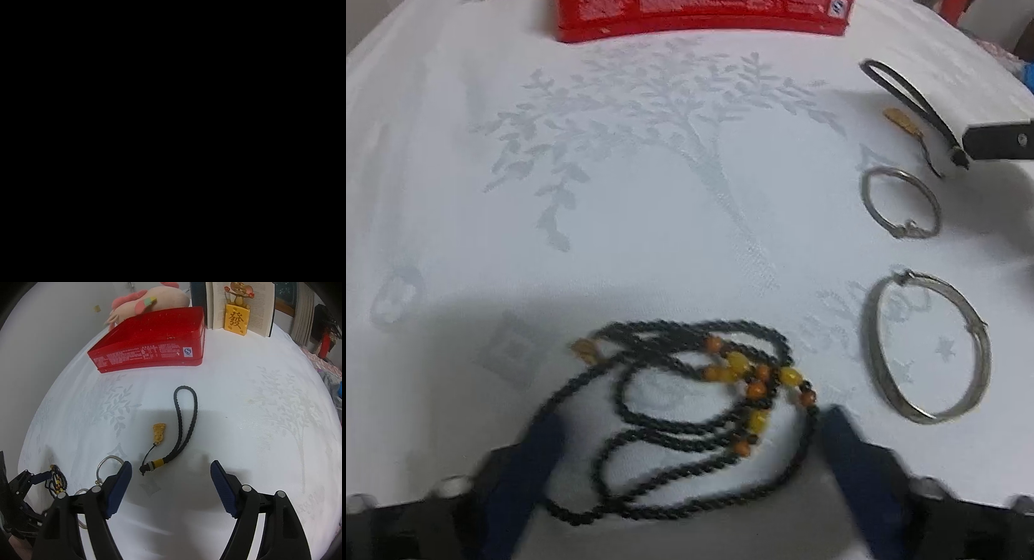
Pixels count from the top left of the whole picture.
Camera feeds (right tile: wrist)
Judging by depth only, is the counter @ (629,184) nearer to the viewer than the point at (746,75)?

yes

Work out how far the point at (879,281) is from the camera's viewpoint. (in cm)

The camera is 14.1 centimetres from the point at (879,281).

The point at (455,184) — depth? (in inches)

The depth is 6.4 inches.

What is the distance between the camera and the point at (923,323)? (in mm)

It's about 132 millimetres away.

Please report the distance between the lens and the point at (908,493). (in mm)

The camera is 64 millimetres from the point at (908,493).

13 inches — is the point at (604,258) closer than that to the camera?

yes

